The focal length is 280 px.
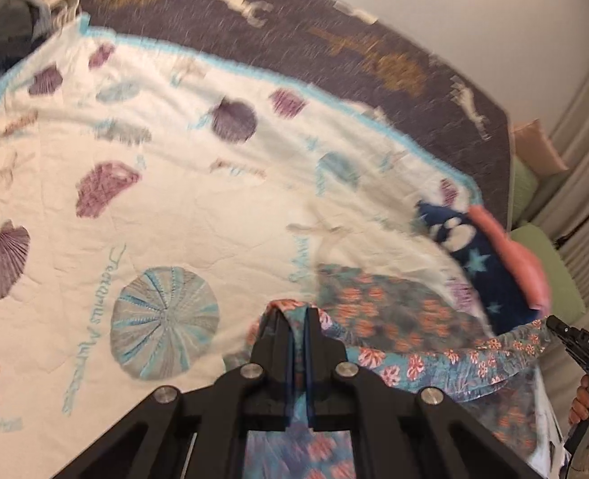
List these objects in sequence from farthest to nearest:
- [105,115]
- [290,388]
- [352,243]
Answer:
[105,115] → [352,243] → [290,388]

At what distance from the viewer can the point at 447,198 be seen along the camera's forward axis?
76.0 centimetres

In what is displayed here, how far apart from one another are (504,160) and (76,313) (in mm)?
1421

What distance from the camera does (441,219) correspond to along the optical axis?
0.562 meters

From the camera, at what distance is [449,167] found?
2.671 ft

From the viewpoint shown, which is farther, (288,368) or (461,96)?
(461,96)

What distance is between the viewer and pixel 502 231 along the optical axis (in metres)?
0.428

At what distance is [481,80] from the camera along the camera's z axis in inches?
36.43

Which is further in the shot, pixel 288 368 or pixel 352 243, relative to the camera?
pixel 352 243

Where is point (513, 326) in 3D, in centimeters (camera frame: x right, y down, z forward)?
(37.3, 14.5, 34.3)

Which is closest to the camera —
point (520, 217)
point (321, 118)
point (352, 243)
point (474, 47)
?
point (352, 243)

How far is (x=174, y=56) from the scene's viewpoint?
0.554 m

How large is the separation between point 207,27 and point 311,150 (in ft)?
1.737

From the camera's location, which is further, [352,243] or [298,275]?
[352,243]

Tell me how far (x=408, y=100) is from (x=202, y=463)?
99.8cm

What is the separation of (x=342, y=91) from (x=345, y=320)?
27.23 inches

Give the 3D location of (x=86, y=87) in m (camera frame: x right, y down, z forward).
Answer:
(-0.500, -0.369, 0.447)

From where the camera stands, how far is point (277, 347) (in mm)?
92

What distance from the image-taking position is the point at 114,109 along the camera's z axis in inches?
17.10

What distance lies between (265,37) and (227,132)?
0.409m

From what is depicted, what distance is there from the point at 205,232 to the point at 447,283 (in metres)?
0.359

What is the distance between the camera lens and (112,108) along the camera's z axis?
0.434 meters

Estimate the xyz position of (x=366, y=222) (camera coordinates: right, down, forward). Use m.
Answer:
(0.112, -0.026, 0.421)
